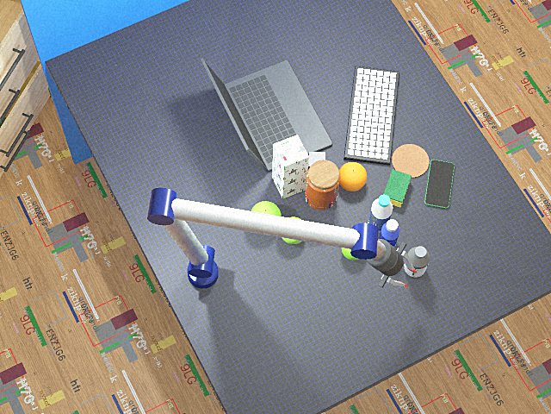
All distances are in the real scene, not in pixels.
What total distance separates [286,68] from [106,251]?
0.933 metres

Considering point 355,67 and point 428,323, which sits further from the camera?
point 355,67

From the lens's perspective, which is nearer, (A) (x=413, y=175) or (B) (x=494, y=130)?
(A) (x=413, y=175)

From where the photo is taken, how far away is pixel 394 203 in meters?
2.989

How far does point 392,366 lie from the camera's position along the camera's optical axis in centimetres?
281.2

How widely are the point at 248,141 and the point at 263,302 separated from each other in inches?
17.05

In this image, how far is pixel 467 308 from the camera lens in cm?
288.1

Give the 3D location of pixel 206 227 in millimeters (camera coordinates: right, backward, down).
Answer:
(-188, -2963, 55)

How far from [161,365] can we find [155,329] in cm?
12.2

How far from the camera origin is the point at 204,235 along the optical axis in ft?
9.688

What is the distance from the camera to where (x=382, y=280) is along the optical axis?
2711mm

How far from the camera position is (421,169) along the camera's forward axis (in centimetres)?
304.3

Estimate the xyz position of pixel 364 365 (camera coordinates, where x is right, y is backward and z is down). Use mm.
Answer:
(229, -2811, 406)

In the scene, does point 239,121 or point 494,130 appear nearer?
point 239,121

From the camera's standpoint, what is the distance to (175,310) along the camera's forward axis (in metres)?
2.862

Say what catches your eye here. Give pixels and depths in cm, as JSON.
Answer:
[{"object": "bottle", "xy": [380, 211], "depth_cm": 285.8}, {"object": "coaster", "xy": [411, 159], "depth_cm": 305.5}]

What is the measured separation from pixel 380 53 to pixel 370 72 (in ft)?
0.279

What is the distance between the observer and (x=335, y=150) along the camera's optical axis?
120.75 inches
